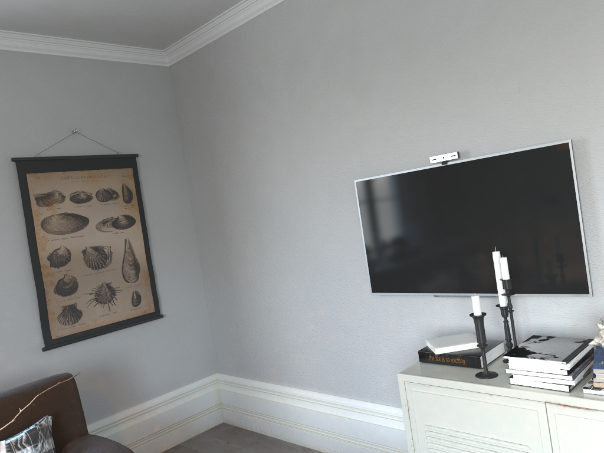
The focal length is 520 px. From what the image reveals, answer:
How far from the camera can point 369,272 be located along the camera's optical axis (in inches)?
108

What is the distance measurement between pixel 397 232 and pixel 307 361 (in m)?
1.11

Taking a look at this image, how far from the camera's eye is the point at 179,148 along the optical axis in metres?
3.85

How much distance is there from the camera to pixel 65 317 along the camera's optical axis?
3.15 m

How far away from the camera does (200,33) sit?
345 cm

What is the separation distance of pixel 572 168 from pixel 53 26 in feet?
9.37

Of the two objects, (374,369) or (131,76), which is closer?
(374,369)

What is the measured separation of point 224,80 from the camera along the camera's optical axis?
11.3 feet

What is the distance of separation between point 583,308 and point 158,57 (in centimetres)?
313

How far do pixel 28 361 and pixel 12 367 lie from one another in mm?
85

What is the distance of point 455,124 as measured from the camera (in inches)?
92.3

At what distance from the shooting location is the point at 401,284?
8.54 feet

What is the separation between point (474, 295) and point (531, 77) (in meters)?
0.91

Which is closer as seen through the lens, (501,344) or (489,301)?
(501,344)

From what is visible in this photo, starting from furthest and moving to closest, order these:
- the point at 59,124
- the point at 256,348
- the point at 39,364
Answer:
the point at 256,348
the point at 59,124
the point at 39,364

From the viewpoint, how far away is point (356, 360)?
2.93m

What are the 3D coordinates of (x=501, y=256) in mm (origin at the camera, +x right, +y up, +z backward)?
(851, -141, -2230)

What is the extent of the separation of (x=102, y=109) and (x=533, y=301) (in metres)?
2.83

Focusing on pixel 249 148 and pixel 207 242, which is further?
pixel 207 242

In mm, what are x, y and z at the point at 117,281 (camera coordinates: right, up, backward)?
(-1198, -379, -3388)

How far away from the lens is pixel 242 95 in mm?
3326

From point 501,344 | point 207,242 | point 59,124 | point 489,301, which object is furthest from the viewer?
point 207,242

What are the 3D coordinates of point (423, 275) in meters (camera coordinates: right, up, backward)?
(0.58, -0.25, -2.51)
